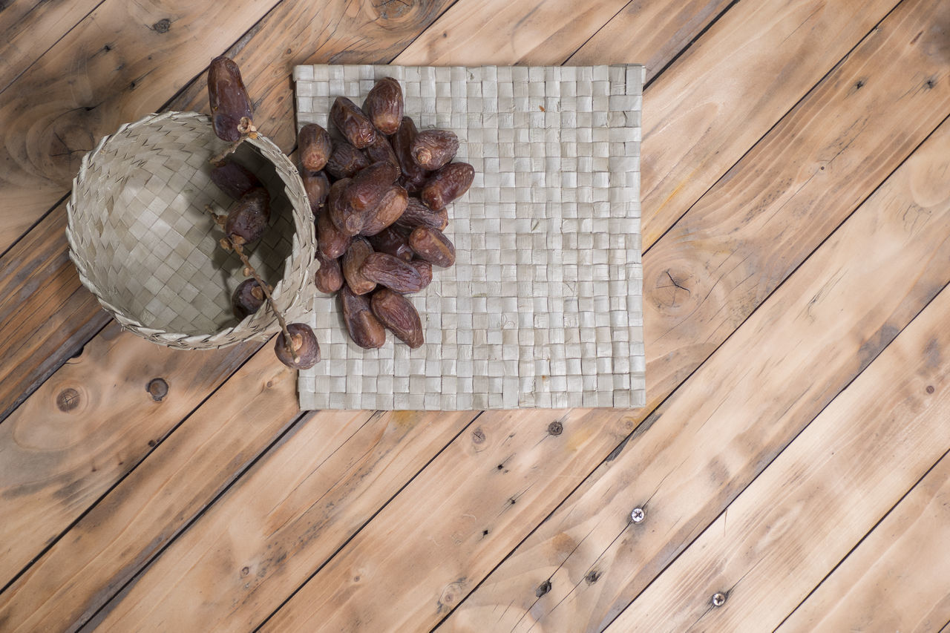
**Can you tell how far the pile of dates is from the camera, in m? Round it. Tell me briefly.**
Its depth is about 0.39 m.

**Can you tell how far the brown date fruit near <227, 98> is from the camera, in m? Round it. Tell me briefly.**
Its depth is about 0.37 m.

**Can you tell how far the white woven mat near <510, 246> is from the camera, in m? Round it. Tell me briefly.**
Its depth is about 0.43 m.

**Can you tell how far the point at <925, 188> is from the camera, in m? Round it. Tell me briefly.**
Its depth is about 0.45 m.

**Can you tell how far the woven basket is from the camera, in m? Round it. Tell me briefly.**
Its depth is about 0.41 m.

